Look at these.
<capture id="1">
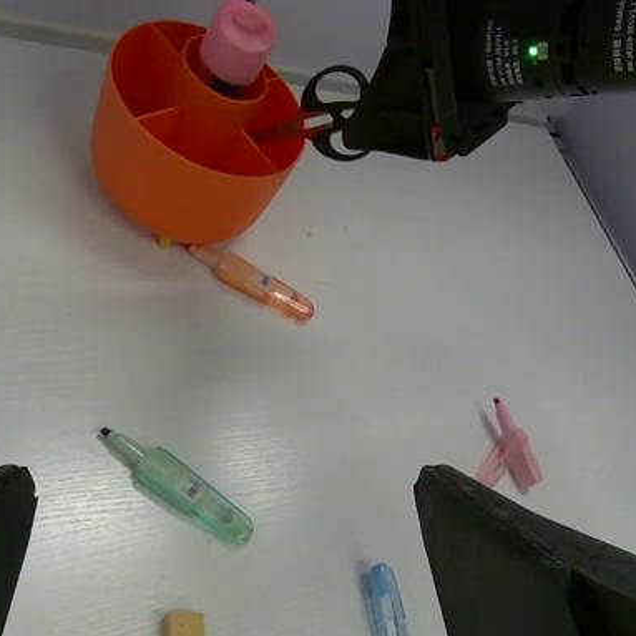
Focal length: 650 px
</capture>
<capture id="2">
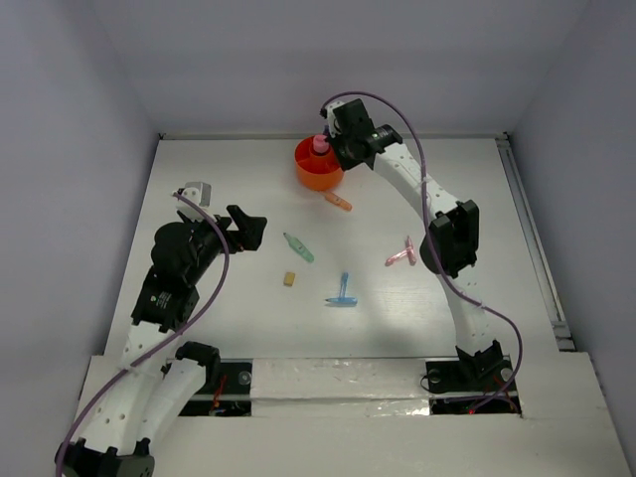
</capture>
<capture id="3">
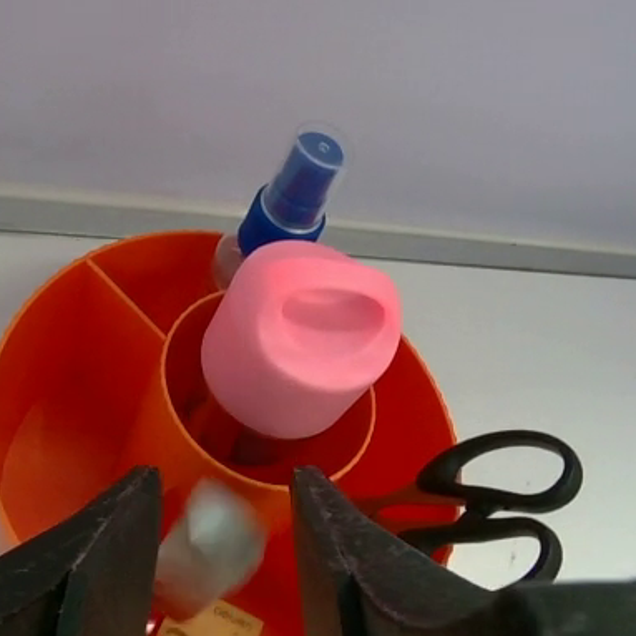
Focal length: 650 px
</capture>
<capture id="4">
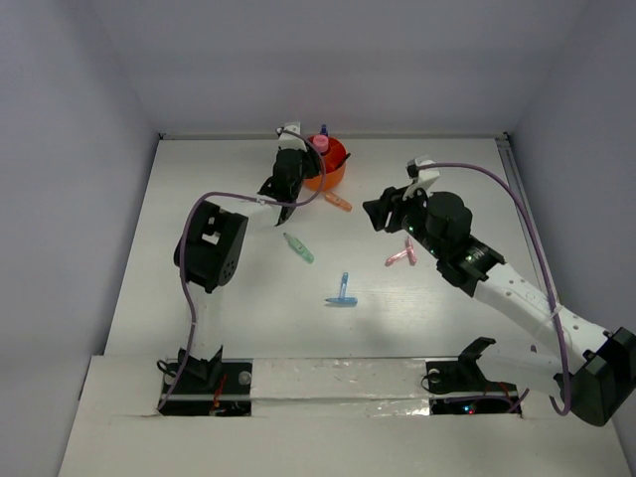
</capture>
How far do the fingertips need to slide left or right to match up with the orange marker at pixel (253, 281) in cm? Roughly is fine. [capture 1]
Right: 1cm.
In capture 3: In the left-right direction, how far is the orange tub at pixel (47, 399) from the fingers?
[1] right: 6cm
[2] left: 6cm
2
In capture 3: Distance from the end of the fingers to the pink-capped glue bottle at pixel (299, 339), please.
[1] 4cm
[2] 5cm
1
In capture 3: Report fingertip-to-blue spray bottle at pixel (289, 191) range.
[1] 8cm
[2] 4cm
1
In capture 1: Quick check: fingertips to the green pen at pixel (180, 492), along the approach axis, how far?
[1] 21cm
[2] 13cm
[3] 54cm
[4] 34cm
2
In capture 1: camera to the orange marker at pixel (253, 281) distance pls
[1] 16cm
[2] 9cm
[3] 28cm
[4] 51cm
4
